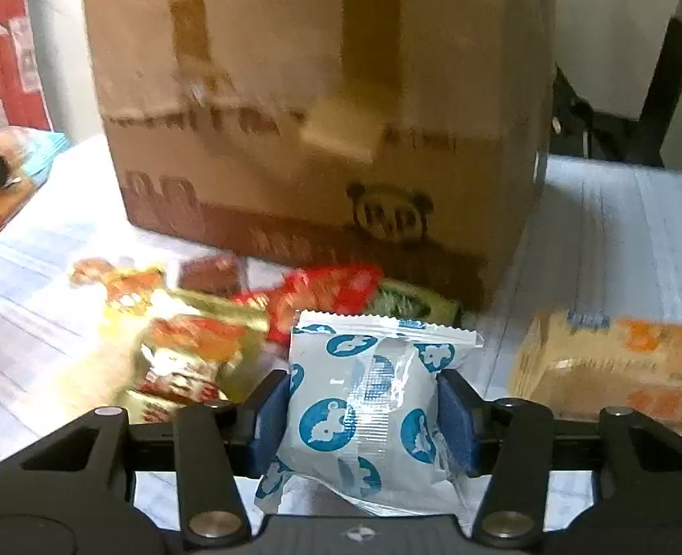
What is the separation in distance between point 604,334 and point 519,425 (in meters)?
0.120

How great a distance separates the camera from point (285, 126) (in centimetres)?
24.9

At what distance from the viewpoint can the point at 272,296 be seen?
0.257m

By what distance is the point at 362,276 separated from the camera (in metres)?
0.248

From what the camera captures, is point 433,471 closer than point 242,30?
Yes

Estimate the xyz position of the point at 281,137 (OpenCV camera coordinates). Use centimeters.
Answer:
(-3.2, -7.4, 25.4)

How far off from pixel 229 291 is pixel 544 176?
255 mm

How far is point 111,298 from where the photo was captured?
10.61 inches

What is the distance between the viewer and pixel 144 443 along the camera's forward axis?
8.6 cm

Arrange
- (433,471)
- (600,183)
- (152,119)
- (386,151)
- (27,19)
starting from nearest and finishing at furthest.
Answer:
(433,471) < (386,151) < (152,119) < (600,183) < (27,19)

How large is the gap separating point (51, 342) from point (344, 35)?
23.4 cm

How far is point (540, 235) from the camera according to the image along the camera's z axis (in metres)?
0.312

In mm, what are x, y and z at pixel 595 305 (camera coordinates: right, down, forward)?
(137, 16, 244)

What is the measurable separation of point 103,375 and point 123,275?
107mm

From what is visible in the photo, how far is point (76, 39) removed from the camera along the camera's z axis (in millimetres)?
1009

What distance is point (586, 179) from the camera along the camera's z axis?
391mm

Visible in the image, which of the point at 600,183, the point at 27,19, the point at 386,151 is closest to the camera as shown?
the point at 386,151

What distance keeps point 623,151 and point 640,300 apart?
33.26 inches

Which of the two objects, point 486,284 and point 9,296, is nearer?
point 486,284

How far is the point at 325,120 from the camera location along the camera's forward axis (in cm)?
18.0

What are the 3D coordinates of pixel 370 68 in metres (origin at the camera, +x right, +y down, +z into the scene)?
(0.013, -0.093, 0.209)

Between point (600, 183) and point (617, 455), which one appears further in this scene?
point (600, 183)

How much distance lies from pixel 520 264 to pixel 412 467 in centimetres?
20.6
